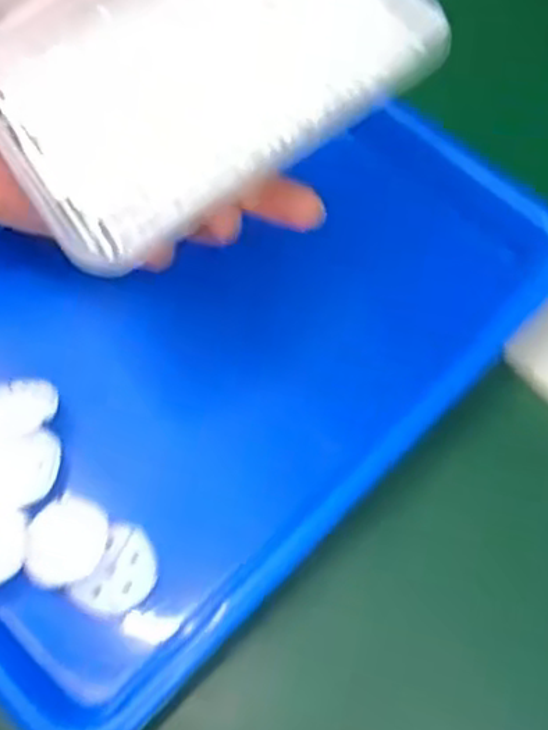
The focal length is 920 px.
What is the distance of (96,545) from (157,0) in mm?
223

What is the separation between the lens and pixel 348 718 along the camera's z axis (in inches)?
30.20

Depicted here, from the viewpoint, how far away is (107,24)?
1.142ft

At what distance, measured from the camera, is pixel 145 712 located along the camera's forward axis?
1.210 feet

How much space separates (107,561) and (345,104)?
0.212 metres

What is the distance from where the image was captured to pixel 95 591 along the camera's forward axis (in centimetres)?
39.0

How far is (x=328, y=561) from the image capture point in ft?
2.606

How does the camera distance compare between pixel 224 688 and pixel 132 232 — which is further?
pixel 224 688

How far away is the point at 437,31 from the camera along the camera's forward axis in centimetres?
35.3

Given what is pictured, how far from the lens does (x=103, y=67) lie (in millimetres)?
348

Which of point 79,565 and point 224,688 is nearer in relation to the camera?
point 79,565

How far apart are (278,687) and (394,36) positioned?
59.3cm

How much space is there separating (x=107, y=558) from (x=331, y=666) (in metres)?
0.444

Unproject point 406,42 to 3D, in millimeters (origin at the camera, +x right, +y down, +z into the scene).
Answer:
(50, -122, 351)

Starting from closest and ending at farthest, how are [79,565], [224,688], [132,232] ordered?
[132,232] → [79,565] → [224,688]

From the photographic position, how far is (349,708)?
76.9 cm

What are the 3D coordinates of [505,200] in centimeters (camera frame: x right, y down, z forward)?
(11.3, -8.0, 45.5)

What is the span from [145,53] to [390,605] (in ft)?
1.798

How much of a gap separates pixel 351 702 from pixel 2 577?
1.528 feet

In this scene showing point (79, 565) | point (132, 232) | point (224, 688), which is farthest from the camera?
point (224, 688)

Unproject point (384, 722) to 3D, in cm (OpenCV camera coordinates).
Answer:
(8.9, 29.1, 75.5)

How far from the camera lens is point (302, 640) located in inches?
31.34
